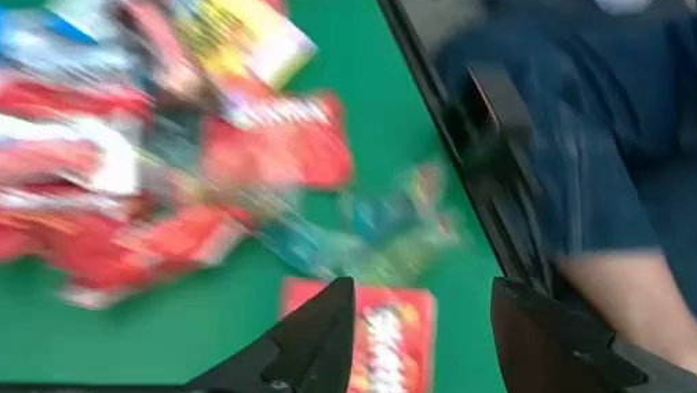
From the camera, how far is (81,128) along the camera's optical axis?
22.1cm

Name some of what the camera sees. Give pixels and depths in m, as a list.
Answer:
- red packet [387,368]: 0.204 m

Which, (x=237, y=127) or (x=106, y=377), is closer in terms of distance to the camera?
(x=106, y=377)

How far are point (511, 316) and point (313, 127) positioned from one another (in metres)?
0.20

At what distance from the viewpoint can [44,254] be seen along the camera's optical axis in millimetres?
217

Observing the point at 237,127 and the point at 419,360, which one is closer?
the point at 419,360

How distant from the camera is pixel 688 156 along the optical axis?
1.681 ft

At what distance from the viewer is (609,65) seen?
1.733 feet

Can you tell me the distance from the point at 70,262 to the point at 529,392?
0.19 meters

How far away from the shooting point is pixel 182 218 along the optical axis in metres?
0.22

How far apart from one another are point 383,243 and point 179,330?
112 millimetres

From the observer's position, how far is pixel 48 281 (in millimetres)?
211

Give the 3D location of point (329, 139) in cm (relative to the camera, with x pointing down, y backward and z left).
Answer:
(-3.4, -27.0, 1.1)

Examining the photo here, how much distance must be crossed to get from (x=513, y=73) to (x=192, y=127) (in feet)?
1.10

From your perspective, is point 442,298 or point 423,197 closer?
point 442,298

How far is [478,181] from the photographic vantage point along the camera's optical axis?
27.8 cm

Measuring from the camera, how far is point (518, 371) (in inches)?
3.29

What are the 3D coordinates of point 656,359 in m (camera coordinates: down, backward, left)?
(0.024, -0.061, -0.045)
